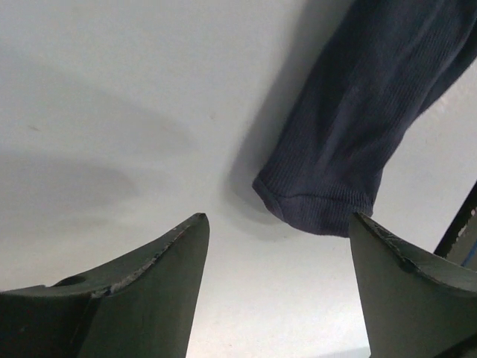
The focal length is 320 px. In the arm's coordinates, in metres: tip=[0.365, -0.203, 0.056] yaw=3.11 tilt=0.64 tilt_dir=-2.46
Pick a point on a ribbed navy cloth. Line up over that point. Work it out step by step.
Ribbed navy cloth: at (405, 44)
Going straight down, the gripper lands at: (239, 181)
Gap right in the picture ~ 0.085 m
Gap up in the picture ~ 0.073 m
Picture right, in the arm's axes = (cos(yaw), sin(yaw)) = (cos(3.11), sin(3.11)) = (-1.000, 0.032)
Picture up, in the arm's axes = (-sin(yaw), cos(yaw)) = (-0.032, -1.000)
Move = gap right * picture right + gap up * picture up = 0.085 * (-1.000, 0.032) + 0.073 * (-0.032, -1.000) = (-0.087, -0.070) m
Target = tip + move = (0.365, -0.203) + (-0.087, -0.070) = (0.278, -0.273) m
Length of the move = sqrt((-0.087)**2 + (-0.070)**2) = 0.112 m
Lined up before moving (within 0.02 m)? 0.112 >= 0.02, so no
